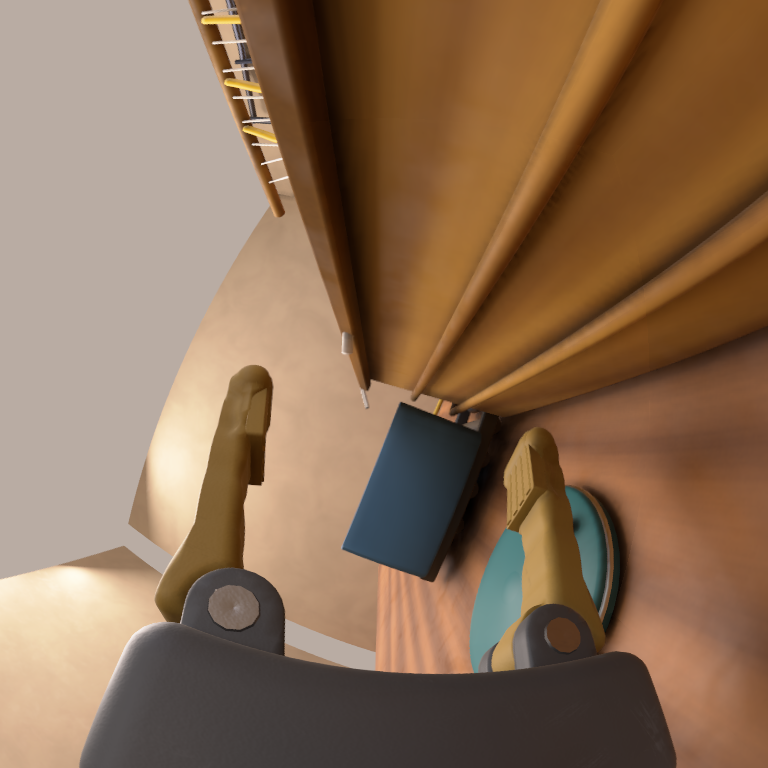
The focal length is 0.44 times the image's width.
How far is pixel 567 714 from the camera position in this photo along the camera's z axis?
26 millimetres

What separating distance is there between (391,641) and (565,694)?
1.572 ft

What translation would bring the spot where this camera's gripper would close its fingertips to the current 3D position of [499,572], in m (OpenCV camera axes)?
(0.067, 0.101, 0.047)

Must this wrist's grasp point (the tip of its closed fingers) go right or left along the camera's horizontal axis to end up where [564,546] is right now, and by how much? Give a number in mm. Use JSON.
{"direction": "right", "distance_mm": 45}

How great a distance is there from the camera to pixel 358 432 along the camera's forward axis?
234.1 cm

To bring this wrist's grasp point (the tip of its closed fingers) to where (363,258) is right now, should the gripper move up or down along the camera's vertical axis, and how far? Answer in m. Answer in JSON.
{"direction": "up", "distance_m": 0.064}

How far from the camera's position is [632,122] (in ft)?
0.116

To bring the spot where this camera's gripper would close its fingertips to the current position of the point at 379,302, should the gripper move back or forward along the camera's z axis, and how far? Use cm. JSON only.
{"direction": "forward", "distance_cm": 1.9}

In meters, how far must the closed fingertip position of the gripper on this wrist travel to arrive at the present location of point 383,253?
0.067

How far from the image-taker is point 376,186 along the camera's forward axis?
0.079 metres

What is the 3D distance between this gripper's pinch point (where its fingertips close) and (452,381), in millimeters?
128

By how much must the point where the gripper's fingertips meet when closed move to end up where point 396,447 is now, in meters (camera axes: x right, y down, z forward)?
(0.006, 0.043, 0.183)

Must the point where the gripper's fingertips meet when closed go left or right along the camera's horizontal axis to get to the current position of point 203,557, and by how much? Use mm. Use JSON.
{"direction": "left", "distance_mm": 41}

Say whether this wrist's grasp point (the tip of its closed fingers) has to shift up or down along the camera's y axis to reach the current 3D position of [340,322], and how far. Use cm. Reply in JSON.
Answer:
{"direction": "up", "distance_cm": 4.8}

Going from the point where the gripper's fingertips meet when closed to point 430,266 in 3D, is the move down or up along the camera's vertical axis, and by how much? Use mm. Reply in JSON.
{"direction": "up", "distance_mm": 58}

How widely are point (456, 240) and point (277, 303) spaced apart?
8.689 feet

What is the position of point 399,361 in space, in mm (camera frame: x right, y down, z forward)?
(11, -16, 243)

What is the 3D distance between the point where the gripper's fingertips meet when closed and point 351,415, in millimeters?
2251

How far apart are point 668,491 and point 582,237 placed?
10.8 cm

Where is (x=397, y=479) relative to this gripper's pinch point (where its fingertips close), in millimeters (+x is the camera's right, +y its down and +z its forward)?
(7, 73, 178)
